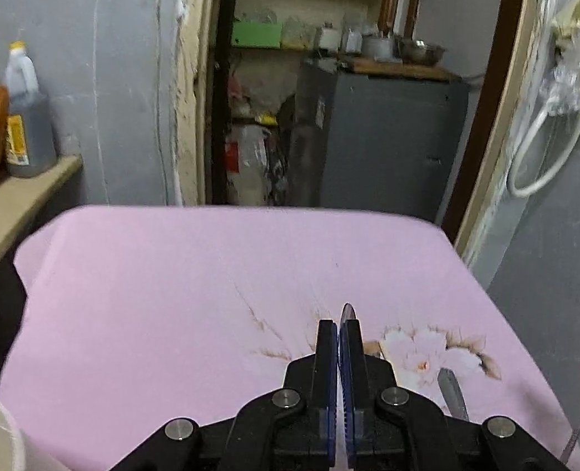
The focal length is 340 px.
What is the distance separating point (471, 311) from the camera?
12.20 inches

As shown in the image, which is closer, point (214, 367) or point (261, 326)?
point (214, 367)

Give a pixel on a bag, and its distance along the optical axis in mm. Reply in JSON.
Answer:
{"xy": [571, 74], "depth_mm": 431}

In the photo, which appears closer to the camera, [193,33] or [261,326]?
[261,326]

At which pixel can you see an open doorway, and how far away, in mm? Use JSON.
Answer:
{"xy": [342, 79], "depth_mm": 897}

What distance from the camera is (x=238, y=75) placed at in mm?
1711

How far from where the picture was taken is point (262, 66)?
1716mm

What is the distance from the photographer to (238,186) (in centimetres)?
158.3

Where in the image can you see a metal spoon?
[349, 313]

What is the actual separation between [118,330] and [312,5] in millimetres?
1879

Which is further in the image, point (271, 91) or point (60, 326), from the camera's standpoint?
point (271, 91)

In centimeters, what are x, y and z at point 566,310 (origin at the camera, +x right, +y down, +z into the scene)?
(63.2, 17.4, 58.4)

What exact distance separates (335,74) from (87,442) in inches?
39.18

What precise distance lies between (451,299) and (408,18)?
1646mm

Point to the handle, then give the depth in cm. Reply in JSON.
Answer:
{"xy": [454, 392], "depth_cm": 23.4}

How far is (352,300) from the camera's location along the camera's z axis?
323 millimetres

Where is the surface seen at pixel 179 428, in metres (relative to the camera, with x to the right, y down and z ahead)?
(-0.027, 0.043, 0.067)

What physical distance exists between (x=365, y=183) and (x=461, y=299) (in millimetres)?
818

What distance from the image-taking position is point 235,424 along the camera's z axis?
0.068 m

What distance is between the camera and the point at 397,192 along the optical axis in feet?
3.757

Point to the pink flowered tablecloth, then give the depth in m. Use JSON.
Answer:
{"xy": [176, 301], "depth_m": 0.297}

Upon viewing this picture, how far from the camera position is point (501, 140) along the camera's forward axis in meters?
0.671
